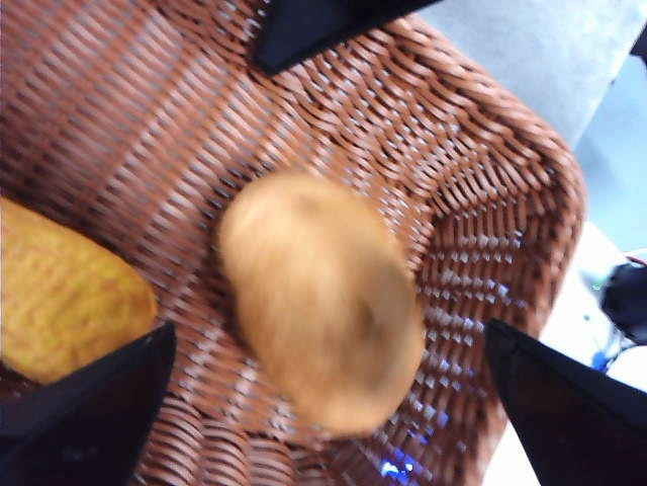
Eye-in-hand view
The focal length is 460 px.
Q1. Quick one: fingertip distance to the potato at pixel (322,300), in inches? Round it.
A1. Around 2 inches.

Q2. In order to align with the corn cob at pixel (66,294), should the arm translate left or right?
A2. Left.

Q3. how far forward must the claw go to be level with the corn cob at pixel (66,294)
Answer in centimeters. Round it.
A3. Around 3 centimeters.

